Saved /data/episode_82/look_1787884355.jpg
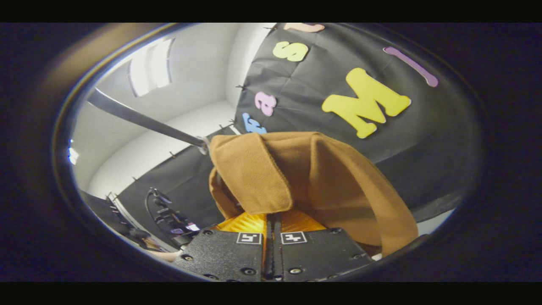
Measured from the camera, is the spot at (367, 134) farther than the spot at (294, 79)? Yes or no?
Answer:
No.
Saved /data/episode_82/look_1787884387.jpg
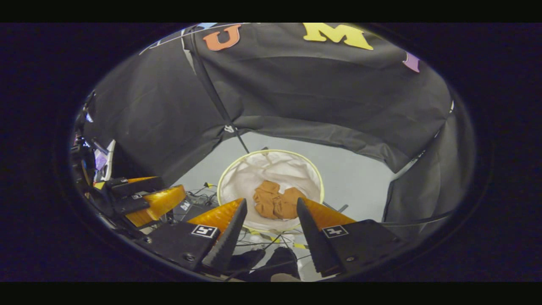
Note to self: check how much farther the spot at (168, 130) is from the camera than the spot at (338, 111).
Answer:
~110 mm.
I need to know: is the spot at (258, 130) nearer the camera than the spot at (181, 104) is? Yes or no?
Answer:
No.
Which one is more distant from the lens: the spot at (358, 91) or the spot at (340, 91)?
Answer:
The spot at (340, 91).
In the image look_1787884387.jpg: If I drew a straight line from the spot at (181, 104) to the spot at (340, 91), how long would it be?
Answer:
~1031 mm.
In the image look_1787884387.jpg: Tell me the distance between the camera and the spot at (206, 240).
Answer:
~62 mm.
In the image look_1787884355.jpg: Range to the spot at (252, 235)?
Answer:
~71 mm.
